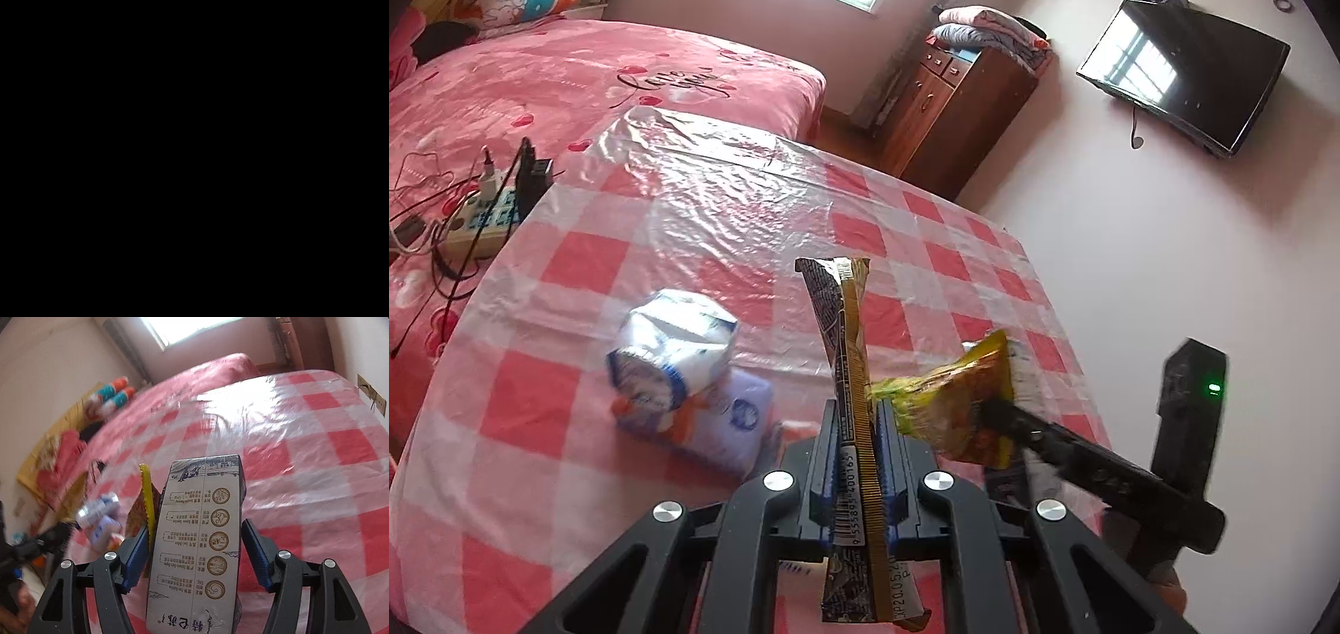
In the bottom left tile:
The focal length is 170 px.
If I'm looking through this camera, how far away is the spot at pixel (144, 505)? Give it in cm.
about 12.1 centimetres
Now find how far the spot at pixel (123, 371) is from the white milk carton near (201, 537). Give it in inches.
about 131.9 inches
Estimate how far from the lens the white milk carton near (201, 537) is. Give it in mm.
about 94 millimetres
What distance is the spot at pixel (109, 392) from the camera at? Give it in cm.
about 174.8 centimetres
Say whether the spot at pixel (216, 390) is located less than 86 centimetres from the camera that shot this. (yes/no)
yes
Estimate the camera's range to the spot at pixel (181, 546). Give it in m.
about 0.095 metres
